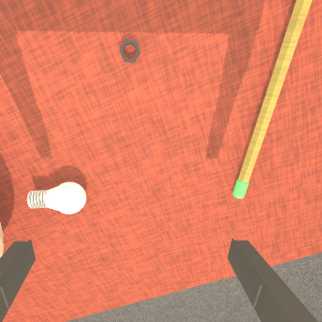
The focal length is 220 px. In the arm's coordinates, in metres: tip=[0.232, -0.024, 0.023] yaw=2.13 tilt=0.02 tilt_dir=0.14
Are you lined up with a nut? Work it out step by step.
Nut: pixel (122, 48)
Going straight down, the gripper lands at: (132, 194)
Offset right in the image ~ -0.005 m
Offset up in the image ~ 0.088 m
Image right, in the arm's axes = (cos(yaw), sin(yaw)) = (cos(2.13), sin(2.13)) = (-0.531, 0.848)
Image up, in the arm's axes = (-sin(yaw), cos(yaw)) = (-0.848, -0.531)
Move = offset right * image right + offset up * image up = -0.005 * (-0.531, 0.848) + 0.088 * (-0.848, -0.531) = (-0.072, -0.051) m
New position = tip + move = (0.232, -0.024) + (-0.072, -0.051) = (0.160, -0.075) m
Distance to move = sqrt((-0.072)**2 + (-0.051)**2) = 0.088 m
Lined up (within 0.02 m)? 0.088 >= 0.02, so no
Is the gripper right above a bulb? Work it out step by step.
Bulb: pixel (59, 198)
Going straight down, the gripper lands at: (132, 194)
Offset right in the image ~ -0.043 m
Offset up in the image ~ 0.008 m
Image right, in the arm's axes = (cos(yaw), sin(yaw)) = (cos(2.13), sin(2.13)) = (-0.531, 0.848)
Image up, in the arm's axes = (-sin(yaw), cos(yaw)) = (-0.848, -0.531)
Move = offset right * image right + offset up * image up = -0.043 * (-0.531, 0.848) + 0.008 * (-0.848, -0.531) = (0.016, -0.041) m
New position = tip + move = (0.232, -0.024) + (0.016, -0.041) = (0.248, -0.065) m
Distance to move = sqrt(0.016**2 + (-0.041)**2) = 0.044 m
Lined up (within 0.02 m)? 0.044 >= 0.02, so no
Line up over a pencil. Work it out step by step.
Pencil: pixel (278, 75)
Going straight down, the gripper lands at: (132, 194)
Offset right in the image ~ 0.077 m
Offset up in the image ~ 0.076 m
Image right, in the arm's axes = (cos(yaw), sin(yaw)) = (cos(2.13), sin(2.13)) = (-0.531, 0.848)
Image up, in the arm's axes = (-sin(yaw), cos(yaw)) = (-0.848, -0.531)
Move = offset right * image right + offset up * image up = 0.077 * (-0.531, 0.848) + 0.076 * (-0.848, -0.531) = (-0.105, 0.025) m
New position = tip + move = (0.232, -0.024) + (-0.105, 0.025) = (0.127, 0.001) m
Distance to move = sqrt((-0.105)**2 + 0.025**2) = 0.108 m
Already lined up (within 0.02 m)? 0.108 >= 0.02, so no
